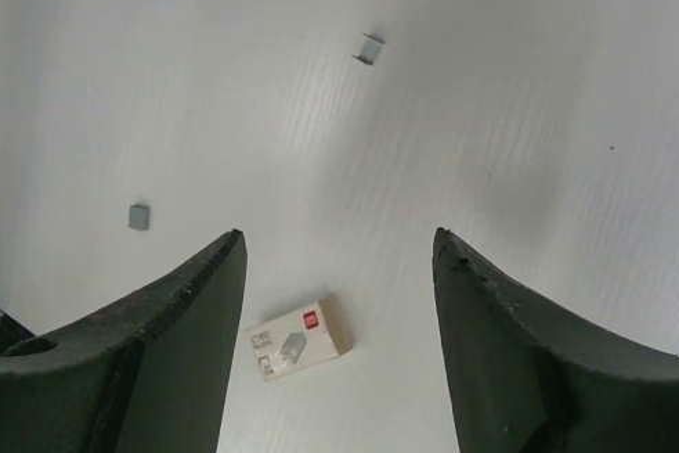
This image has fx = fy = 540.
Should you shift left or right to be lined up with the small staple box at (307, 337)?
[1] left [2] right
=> 1
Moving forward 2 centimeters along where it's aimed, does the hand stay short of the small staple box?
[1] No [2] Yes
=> 2
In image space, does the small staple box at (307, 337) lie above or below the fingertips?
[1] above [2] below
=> 2
